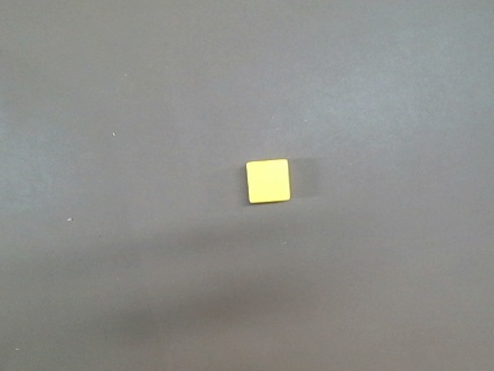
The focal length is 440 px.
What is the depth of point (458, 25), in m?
0.534
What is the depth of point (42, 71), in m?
0.569
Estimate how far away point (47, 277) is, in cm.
61.9
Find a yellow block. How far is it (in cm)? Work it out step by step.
Position in the image: (269, 176)
Edge pixels: (267, 161), (270, 202)
Size in the image = sqrt((270 - 267)^2 + (202 - 161)^2) = 41 px
Actual size ≈ 5.2 cm
Distance from the camera = focal length * actual size / size in the image = 440 * 5.2 / 41 = 55.8 cm
